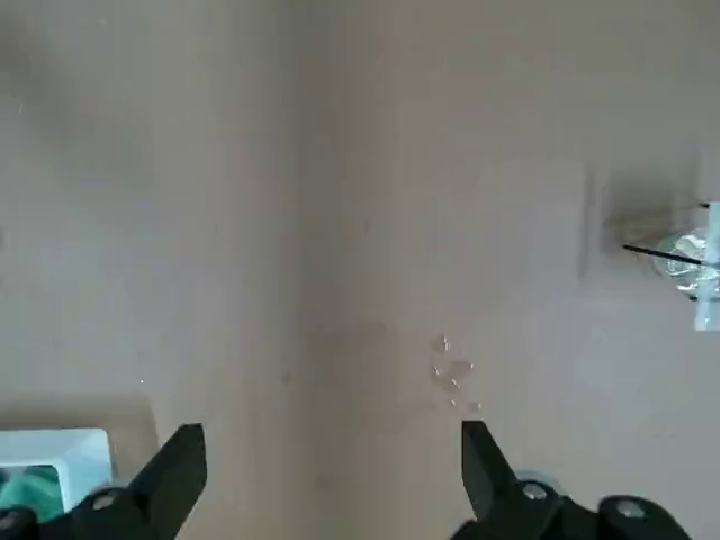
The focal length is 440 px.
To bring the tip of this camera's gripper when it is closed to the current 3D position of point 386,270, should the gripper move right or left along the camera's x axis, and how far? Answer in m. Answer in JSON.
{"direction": "right", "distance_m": 0.040}

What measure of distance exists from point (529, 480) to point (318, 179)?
1.581ft

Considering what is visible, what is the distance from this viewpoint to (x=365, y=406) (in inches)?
23.51

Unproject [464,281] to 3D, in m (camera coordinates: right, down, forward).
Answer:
(0.131, 0.013, 0.559)

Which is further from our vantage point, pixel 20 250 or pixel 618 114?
pixel 20 250

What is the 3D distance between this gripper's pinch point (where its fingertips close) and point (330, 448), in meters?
0.496

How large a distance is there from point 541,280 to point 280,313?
340 mm

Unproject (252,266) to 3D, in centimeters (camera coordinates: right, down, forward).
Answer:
(-14.2, -0.7, 56.8)

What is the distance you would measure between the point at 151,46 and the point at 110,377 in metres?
0.440

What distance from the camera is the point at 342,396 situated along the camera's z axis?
1.955 ft

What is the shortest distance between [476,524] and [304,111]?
0.518 metres

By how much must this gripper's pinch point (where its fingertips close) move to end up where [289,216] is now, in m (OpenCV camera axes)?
(-0.083, -0.125, 0.398)

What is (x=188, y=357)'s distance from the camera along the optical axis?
23.46 inches

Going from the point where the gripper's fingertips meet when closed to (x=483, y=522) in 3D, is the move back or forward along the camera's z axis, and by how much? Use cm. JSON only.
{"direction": "back", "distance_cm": 7.4}

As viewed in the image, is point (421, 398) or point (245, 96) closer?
point (245, 96)

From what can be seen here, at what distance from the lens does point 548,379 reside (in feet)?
1.894

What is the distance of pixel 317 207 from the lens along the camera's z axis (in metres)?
0.550

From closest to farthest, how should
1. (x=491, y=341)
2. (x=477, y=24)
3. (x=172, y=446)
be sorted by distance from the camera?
(x=172, y=446), (x=477, y=24), (x=491, y=341)

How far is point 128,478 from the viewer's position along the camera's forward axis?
63.3 centimetres

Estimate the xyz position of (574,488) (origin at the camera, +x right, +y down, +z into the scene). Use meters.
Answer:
(0.297, 0.304, 0.604)

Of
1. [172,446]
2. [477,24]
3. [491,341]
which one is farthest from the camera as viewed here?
[491,341]

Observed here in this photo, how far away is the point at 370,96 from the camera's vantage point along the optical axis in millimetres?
522

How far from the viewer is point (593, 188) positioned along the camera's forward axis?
0.529 m

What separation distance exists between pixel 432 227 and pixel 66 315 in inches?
20.03

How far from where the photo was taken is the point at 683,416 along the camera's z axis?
57.7cm

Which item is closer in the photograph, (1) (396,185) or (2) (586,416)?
(1) (396,185)

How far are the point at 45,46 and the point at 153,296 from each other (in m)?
0.331
